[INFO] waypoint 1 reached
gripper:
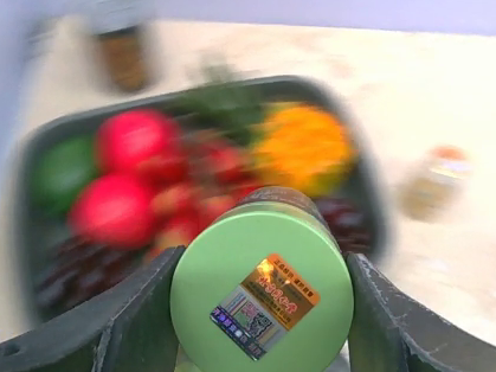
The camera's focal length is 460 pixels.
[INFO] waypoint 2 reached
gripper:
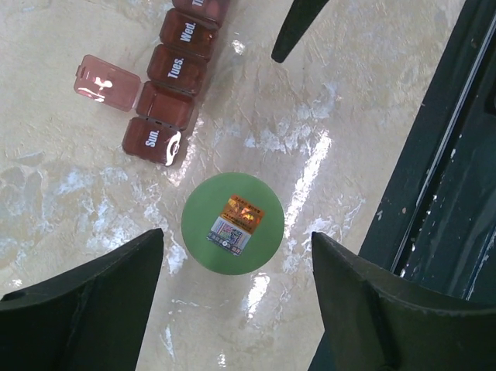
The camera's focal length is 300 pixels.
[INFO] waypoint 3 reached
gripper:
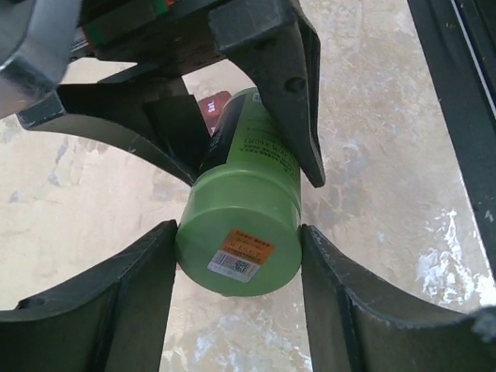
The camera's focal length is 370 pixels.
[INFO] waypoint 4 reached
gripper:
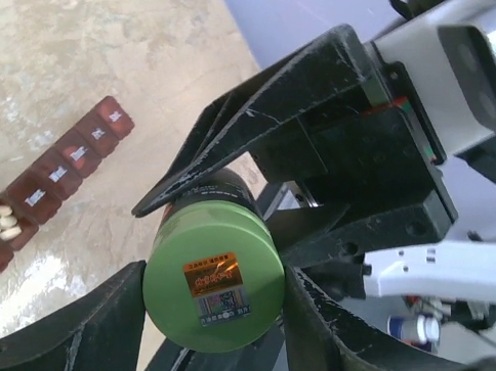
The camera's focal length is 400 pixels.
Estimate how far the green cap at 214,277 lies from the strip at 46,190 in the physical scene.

It comes to 242mm.

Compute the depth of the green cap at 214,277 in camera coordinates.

About 133mm from the camera.

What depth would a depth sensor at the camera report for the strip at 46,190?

About 319mm.

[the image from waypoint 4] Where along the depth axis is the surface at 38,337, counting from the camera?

That's 76mm.

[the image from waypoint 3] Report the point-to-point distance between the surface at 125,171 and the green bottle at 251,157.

My estimate is 311mm.

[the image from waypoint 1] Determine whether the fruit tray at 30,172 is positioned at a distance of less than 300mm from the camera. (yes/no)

no

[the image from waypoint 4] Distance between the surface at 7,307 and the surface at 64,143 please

Roughly 141mm.

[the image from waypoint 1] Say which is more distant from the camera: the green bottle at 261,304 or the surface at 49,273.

The surface at 49,273 sits farther back.

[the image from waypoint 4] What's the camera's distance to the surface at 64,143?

About 340mm from the camera.

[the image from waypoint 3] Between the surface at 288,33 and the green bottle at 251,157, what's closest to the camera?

The surface at 288,33 is nearer.

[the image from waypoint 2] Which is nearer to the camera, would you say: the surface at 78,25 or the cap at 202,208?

The closer one is the cap at 202,208.

